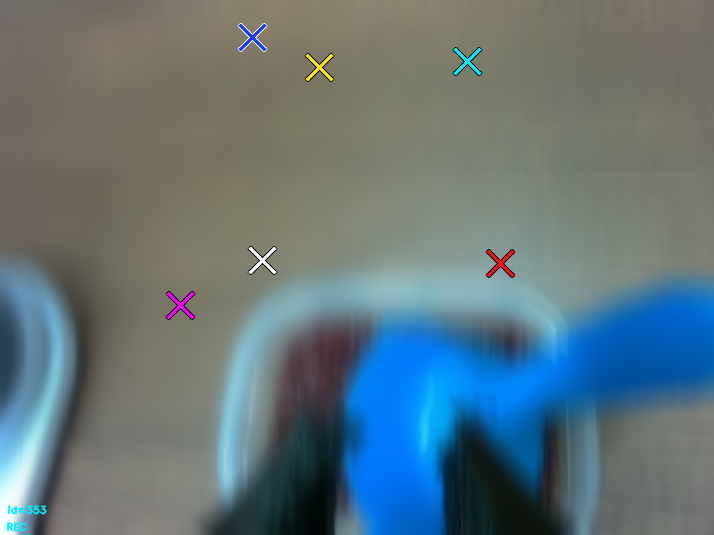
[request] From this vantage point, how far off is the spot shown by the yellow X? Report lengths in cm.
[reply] 36.5 cm
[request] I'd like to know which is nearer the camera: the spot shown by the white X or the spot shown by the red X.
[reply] The spot shown by the red X
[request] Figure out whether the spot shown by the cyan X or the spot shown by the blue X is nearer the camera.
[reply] The spot shown by the cyan X
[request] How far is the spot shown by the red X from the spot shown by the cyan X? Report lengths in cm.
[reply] 15.0 cm
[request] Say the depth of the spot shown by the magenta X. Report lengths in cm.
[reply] 33.7 cm
